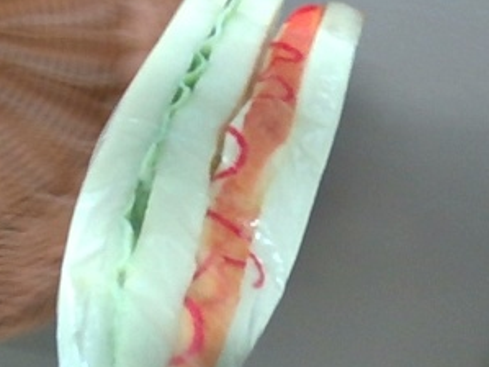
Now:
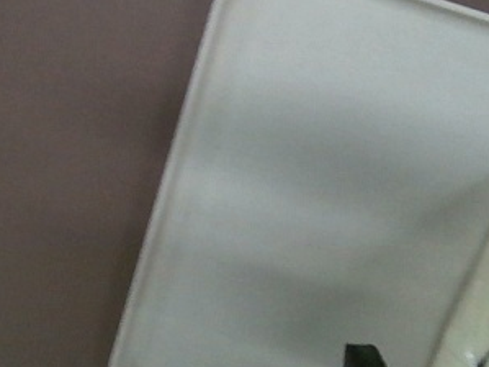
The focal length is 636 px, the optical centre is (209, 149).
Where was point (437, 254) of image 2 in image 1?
out of view
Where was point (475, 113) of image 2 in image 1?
out of view
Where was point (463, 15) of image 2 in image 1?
out of view
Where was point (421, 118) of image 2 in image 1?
out of view
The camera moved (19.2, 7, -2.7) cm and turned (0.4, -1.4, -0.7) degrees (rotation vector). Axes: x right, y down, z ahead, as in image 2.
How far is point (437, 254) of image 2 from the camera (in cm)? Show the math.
Match in image 1: out of view, so can't triangulate
Estimated depth ~ 32.2 cm
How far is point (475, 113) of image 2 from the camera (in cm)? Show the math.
Match in image 1: out of view, so can't triangulate
Estimated depth ~ 30.3 cm
